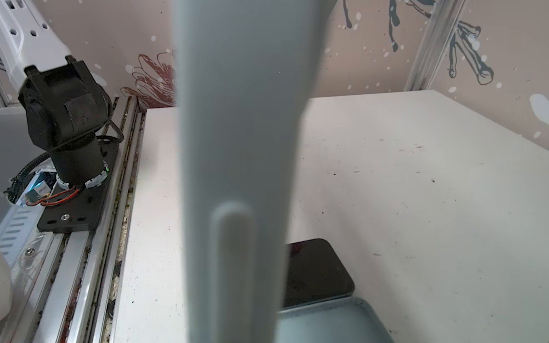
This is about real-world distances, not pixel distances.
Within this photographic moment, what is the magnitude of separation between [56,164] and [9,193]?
0.094 metres

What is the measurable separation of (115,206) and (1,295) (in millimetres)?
165

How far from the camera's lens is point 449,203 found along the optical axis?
43.5cm

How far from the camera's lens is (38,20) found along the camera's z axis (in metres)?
0.287

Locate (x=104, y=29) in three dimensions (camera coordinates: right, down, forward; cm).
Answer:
(-35.5, -27.7, 55.7)

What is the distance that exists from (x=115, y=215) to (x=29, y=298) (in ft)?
0.435

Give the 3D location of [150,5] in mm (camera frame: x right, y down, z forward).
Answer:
(-255, -317, 566)

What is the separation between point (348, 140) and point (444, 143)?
6.73 inches

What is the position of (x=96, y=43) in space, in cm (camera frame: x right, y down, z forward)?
(-38.1, -25.6, 56.4)

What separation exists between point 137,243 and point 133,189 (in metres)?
0.111

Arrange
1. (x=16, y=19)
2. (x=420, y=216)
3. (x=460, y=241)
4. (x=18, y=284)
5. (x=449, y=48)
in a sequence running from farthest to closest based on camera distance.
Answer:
(x=449, y=48) → (x=420, y=216) → (x=460, y=241) → (x=16, y=19) → (x=18, y=284)

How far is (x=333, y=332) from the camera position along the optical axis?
259mm

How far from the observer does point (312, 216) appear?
38.1 cm

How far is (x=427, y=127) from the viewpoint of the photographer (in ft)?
2.058

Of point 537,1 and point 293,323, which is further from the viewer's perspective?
point 537,1

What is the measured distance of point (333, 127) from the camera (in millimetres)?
590

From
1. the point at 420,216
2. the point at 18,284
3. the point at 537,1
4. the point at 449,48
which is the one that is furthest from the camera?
the point at 449,48

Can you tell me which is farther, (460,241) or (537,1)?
(537,1)

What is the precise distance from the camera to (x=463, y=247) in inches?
14.57

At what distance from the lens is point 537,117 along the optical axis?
24.35 inches

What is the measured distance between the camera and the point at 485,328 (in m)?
0.290

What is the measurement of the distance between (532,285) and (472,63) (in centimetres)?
53.7

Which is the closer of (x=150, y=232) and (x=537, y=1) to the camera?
(x=150, y=232)
